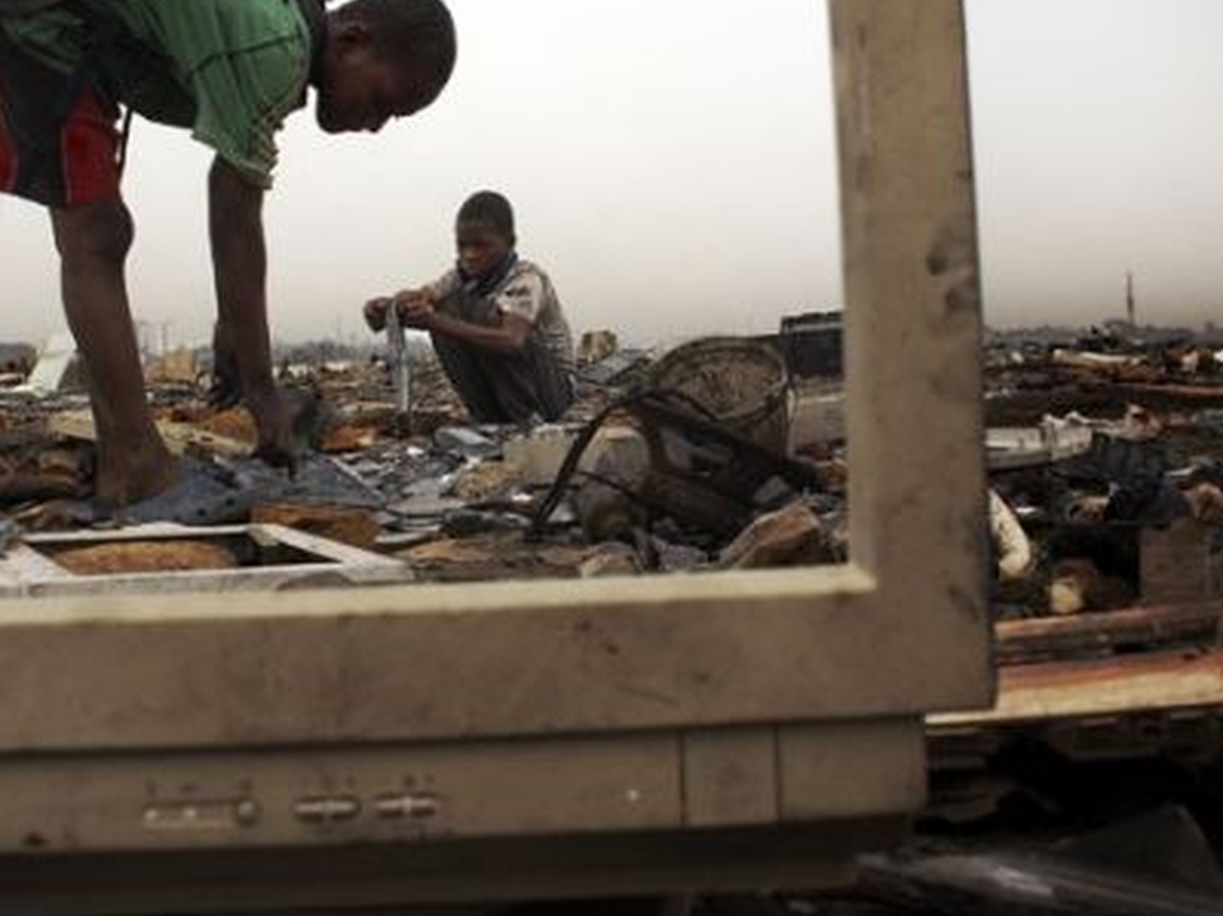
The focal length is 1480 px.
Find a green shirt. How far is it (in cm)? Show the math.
Position in the image: (185, 47)
Opposite edges: (1, 19), (301, 90)
Apparent span = √((301 − 1)² + (90 − 19)²) = 308 px
Actual span ≈ 32.1 cm
Depth = focal length × actual span / apparent span = 1480 × 32.1 / 308 = 154.2 cm
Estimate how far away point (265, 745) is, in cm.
75.9
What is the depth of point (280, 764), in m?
0.764
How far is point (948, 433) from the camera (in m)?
0.763
